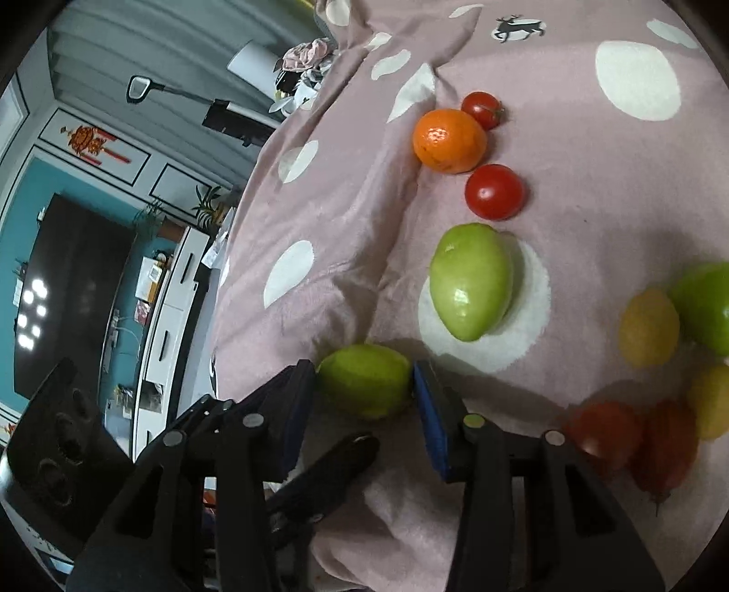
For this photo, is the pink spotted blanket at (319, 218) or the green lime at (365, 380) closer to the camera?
green lime

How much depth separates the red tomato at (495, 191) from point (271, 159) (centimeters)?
26.6

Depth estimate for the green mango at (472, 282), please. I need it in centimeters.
9.9

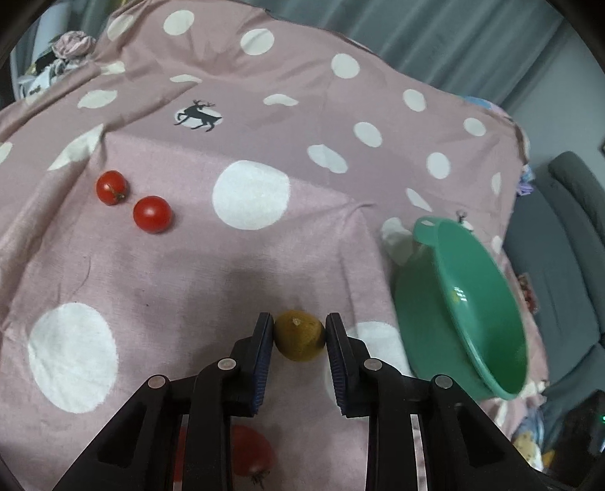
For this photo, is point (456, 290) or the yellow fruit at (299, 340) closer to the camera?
yellow fruit at (299, 340)

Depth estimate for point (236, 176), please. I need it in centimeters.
19.8

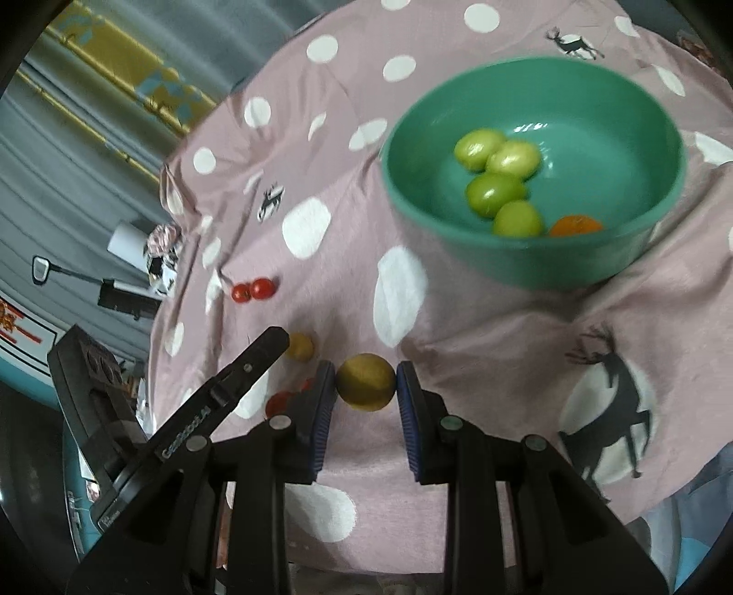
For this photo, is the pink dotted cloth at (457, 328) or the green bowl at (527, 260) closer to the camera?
green bowl

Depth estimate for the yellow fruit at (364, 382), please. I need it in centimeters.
11.1

